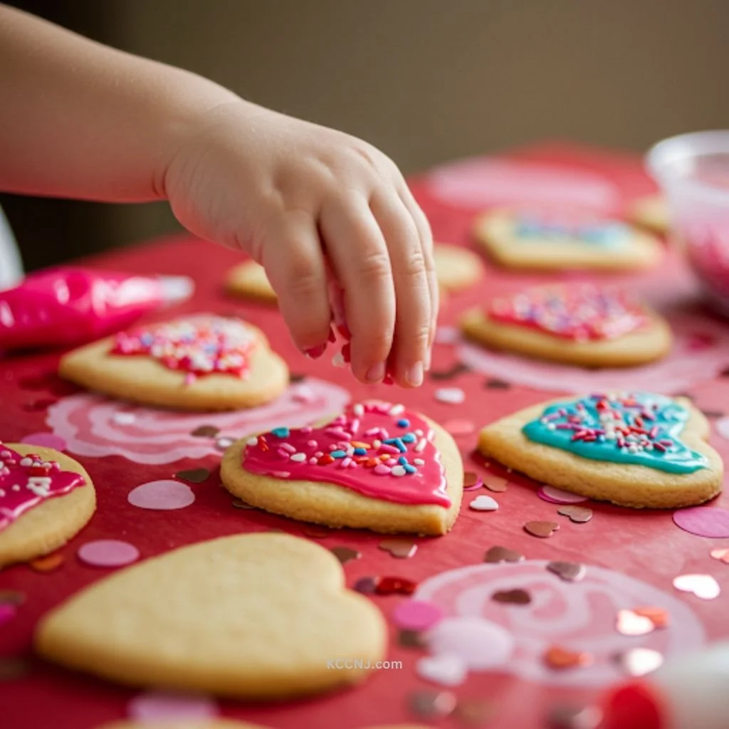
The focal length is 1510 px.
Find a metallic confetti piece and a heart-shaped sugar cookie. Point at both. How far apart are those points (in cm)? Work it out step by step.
Metallic confetti piece: pixel (639, 661), depth ≈ 33.2 cm
Heart-shaped sugar cookie: pixel (221, 621), depth ≈ 33.0 cm
Gap across the image ≈ 9.2 cm
Depth gap = 33.2 - 33.0 = 0.2 cm
Distance = √(gap across the image² + depth gap²) = √(9.2² + 0.2²) = 9.2 cm
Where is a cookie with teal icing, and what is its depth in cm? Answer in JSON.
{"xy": [612, 449], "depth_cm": 40.9}
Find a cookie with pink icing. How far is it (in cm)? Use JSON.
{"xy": [354, 471], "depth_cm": 39.2}
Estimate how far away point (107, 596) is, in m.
0.337
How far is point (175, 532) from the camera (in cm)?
37.6
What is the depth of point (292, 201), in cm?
38.5
